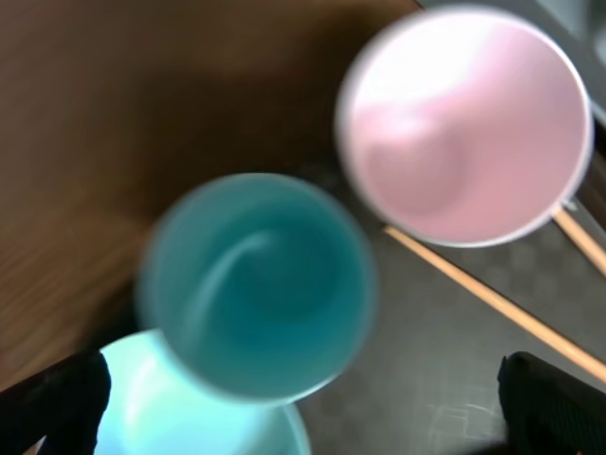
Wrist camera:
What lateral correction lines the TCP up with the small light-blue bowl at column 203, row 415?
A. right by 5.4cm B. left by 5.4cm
B
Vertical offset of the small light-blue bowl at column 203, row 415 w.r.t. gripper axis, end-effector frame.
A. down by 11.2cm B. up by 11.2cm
A
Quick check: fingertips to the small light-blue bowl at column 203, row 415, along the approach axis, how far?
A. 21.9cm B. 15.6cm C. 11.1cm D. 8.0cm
D
